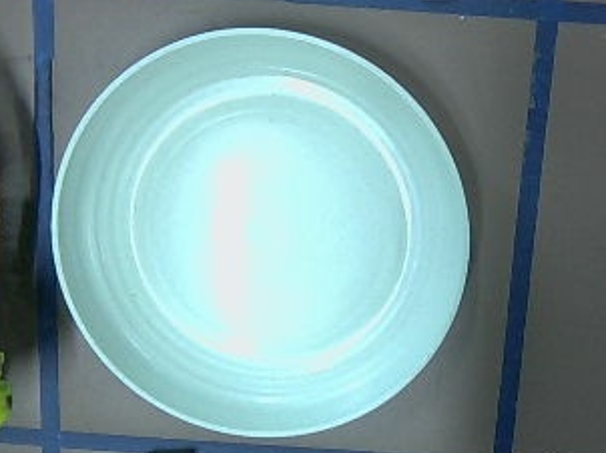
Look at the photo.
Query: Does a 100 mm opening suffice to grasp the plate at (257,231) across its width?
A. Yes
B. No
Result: B.
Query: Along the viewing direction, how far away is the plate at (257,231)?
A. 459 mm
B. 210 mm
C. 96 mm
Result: A.
